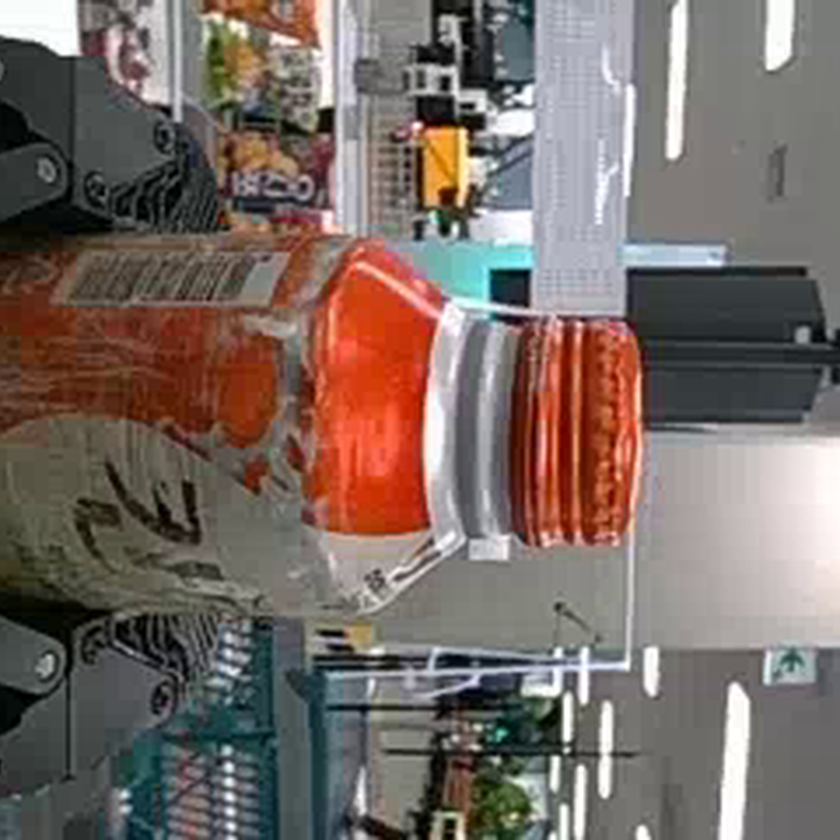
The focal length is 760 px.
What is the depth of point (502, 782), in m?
7.219
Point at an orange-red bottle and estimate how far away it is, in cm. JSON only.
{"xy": [208, 425], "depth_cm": 11.4}
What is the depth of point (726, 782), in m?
4.579
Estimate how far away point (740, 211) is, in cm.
473.1
